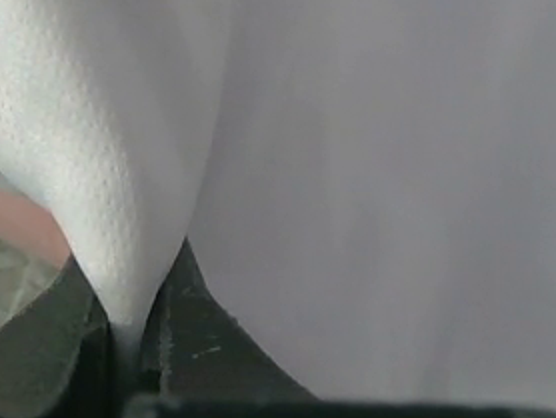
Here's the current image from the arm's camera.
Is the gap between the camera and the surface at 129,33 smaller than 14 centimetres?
yep
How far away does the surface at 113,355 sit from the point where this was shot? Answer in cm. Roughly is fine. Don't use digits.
nine centimetres
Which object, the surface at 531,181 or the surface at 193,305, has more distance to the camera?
the surface at 531,181
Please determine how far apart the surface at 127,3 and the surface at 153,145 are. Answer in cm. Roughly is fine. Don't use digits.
two centimetres
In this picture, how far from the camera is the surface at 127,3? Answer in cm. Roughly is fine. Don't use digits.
ten centimetres
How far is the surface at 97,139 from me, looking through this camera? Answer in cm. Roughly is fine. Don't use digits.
ten centimetres
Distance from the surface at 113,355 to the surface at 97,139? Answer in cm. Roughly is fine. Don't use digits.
three centimetres
